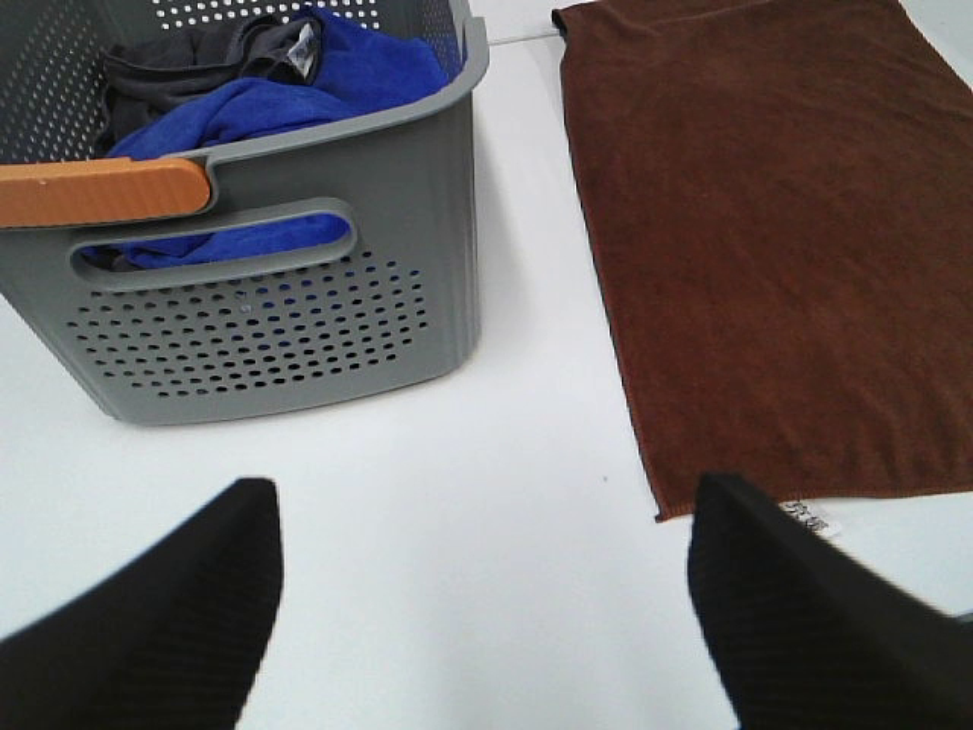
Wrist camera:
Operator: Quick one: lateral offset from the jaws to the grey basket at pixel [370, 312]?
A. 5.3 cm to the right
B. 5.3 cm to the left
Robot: B.
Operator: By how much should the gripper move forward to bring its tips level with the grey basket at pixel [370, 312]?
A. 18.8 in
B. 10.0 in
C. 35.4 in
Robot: B.
